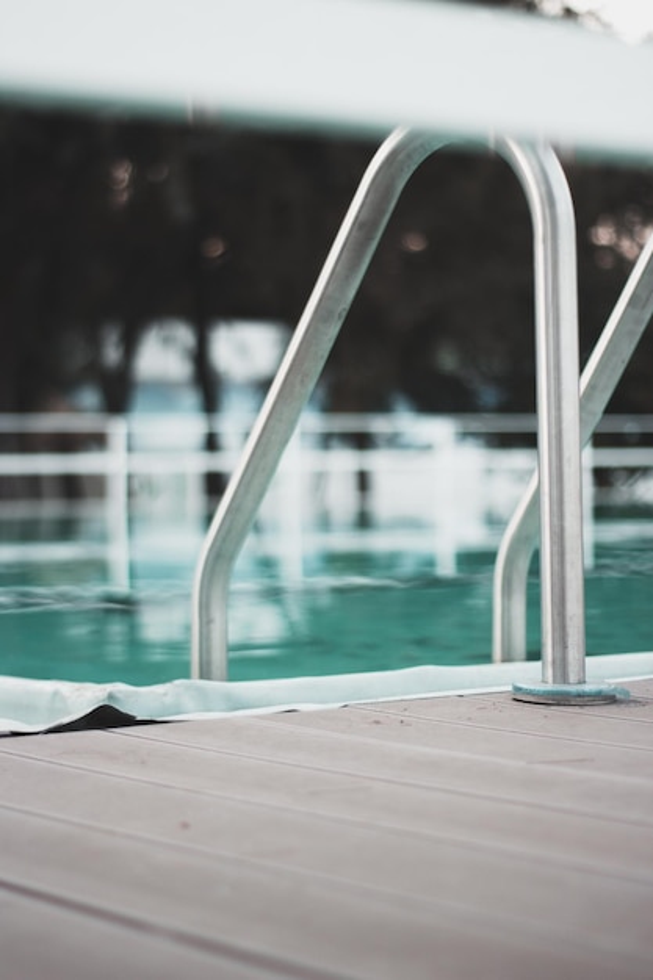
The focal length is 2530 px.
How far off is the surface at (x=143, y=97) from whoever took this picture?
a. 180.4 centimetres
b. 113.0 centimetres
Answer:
a.
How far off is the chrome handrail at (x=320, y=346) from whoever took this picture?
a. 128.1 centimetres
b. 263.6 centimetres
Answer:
b.
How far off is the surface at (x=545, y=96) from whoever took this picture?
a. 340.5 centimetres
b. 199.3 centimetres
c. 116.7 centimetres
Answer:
b.
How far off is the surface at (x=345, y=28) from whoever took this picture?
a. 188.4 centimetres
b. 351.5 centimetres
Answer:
a.
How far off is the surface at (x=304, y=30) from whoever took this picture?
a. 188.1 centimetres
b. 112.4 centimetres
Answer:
a.
